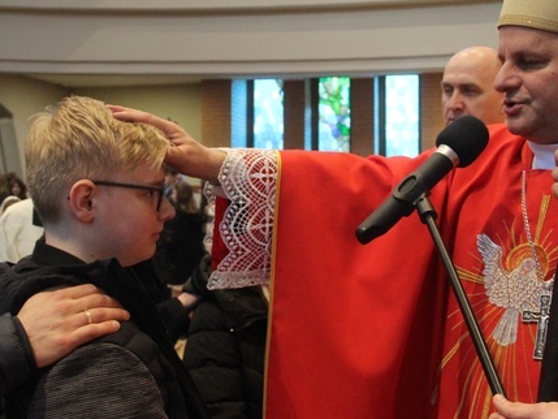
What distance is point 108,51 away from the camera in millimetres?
12382

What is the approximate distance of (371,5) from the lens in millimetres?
11876

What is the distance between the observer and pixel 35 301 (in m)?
1.41

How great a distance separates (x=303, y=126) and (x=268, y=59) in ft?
7.25

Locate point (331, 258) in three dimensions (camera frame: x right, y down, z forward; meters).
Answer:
(0.13, 0.12, 2.01)

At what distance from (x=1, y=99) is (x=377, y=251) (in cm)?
1182

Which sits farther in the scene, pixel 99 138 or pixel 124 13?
pixel 124 13

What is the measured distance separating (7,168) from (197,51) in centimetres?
368

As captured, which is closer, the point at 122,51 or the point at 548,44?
the point at 548,44

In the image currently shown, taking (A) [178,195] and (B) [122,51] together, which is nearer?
(A) [178,195]

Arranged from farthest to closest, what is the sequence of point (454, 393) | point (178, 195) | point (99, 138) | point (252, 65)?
point (252, 65), point (178, 195), point (454, 393), point (99, 138)

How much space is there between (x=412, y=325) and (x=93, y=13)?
11.3 metres

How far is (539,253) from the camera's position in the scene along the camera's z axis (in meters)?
1.84

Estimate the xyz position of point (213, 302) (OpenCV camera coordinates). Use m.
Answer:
(-0.18, 0.26, 2.31)

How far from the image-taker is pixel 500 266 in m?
1.88

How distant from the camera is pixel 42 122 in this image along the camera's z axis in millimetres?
1653

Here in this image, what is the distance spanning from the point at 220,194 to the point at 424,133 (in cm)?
1169

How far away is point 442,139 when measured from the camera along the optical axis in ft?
4.99

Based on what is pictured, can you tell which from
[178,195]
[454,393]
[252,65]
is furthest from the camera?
[252,65]

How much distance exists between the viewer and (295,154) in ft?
6.91

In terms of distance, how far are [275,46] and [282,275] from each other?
10534mm

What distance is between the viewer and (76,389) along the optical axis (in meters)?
1.34

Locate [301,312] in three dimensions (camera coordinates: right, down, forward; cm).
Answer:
(5, 25, 198)
